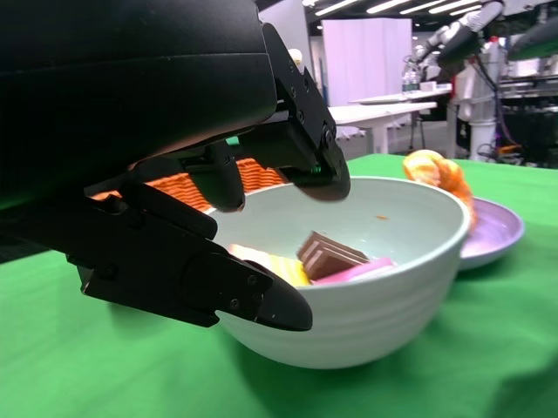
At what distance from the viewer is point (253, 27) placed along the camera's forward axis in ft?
0.309

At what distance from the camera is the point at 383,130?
4.985 ft

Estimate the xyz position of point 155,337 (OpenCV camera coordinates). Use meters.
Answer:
(-0.109, 0.108, 0.288)

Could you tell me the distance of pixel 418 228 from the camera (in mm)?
286

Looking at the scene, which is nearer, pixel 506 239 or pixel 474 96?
pixel 506 239

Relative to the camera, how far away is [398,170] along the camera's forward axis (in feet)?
2.274

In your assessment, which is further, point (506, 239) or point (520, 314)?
point (506, 239)

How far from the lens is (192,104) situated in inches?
3.10

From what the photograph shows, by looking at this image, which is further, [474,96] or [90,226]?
[474,96]

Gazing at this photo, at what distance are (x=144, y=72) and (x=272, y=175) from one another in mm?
477

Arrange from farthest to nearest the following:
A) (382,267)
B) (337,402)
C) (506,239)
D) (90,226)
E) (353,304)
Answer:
(506,239), (382,267), (337,402), (353,304), (90,226)

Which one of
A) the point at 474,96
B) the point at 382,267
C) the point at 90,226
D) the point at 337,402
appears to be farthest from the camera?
the point at 474,96

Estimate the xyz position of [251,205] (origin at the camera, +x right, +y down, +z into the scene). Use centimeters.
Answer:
(-3.1, -0.4, 32.2)

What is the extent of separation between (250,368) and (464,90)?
2827 millimetres

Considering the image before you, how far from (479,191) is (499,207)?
12.5 cm

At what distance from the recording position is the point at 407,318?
179 millimetres

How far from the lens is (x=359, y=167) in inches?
29.52

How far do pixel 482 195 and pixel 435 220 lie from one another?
298mm

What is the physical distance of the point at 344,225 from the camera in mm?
336

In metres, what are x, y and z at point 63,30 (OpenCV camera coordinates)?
(-0.040, -0.033, 0.061)

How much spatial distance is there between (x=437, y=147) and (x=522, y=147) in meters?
1.057

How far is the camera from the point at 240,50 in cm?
8.9

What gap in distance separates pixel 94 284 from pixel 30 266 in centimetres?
47.0
